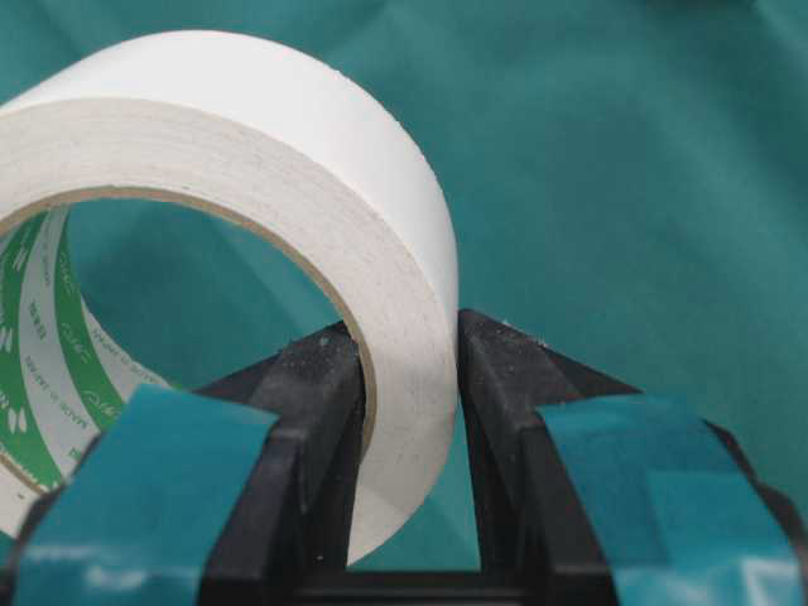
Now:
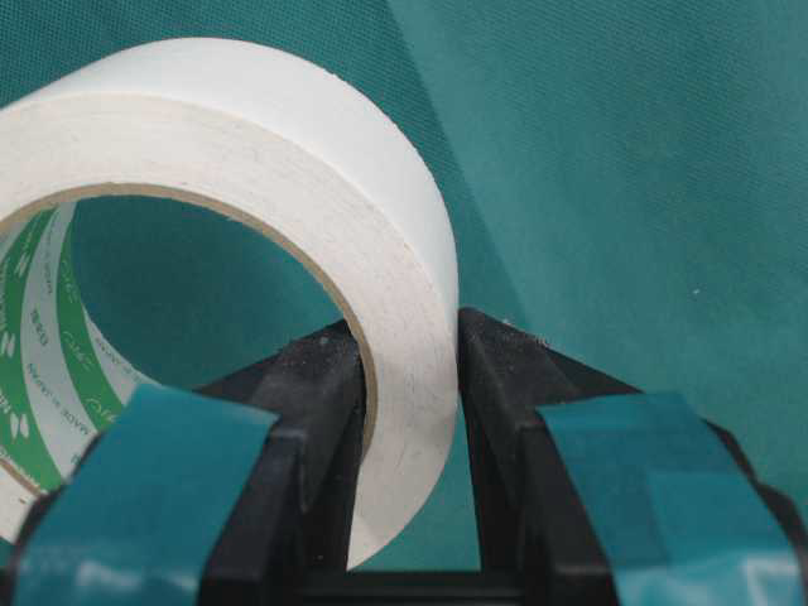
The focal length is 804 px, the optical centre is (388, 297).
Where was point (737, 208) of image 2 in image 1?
hidden
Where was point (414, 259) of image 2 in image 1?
moved
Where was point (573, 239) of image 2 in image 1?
hidden
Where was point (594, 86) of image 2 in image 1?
hidden
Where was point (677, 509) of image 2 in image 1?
on the gripper
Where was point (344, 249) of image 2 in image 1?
moved
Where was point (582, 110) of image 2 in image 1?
hidden
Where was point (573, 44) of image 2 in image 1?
hidden
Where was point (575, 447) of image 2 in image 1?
on the gripper
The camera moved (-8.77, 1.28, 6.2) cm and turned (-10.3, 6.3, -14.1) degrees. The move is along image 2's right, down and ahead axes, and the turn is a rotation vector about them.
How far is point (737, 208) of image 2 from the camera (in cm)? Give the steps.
Match in image 1: hidden, so can't triangulate
Depth ≈ 25.6 cm
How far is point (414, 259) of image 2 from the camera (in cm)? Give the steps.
Match in image 1: it moved, so can't triangulate
Depth ≈ 12.4 cm
